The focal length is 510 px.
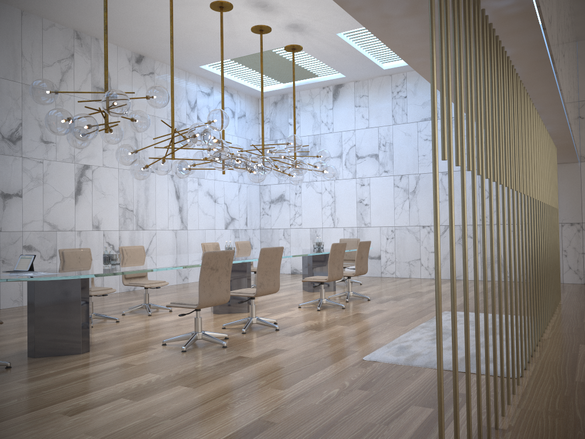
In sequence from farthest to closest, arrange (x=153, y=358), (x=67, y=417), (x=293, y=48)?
(x=293, y=48) > (x=153, y=358) > (x=67, y=417)

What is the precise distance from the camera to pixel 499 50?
3.43 m

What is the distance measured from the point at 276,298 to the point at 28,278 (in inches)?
205

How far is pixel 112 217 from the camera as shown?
1009 centimetres

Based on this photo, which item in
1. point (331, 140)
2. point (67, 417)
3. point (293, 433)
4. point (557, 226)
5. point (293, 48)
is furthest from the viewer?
point (331, 140)

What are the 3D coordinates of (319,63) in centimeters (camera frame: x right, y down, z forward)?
(63, -367, 1193)

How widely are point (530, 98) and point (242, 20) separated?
5814 millimetres

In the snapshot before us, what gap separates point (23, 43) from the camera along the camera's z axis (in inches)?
338

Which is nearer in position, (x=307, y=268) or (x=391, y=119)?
(x=307, y=268)

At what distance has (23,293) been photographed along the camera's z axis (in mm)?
8477

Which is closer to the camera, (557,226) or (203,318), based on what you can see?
(203,318)

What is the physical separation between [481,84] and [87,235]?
332 inches

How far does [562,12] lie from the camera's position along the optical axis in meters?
5.38

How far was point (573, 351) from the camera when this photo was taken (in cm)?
478

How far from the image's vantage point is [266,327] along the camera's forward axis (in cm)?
623

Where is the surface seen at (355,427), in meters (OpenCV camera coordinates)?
(0.38, 1.25, 3.03)

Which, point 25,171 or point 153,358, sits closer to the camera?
point 153,358

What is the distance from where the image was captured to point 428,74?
433 centimetres

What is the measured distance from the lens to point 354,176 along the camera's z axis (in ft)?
42.7

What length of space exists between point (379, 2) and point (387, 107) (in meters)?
9.91

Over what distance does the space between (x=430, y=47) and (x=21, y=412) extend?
336cm

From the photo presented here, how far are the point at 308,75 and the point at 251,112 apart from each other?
2.21 metres

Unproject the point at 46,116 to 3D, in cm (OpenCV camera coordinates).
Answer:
(-250, -105, 515)
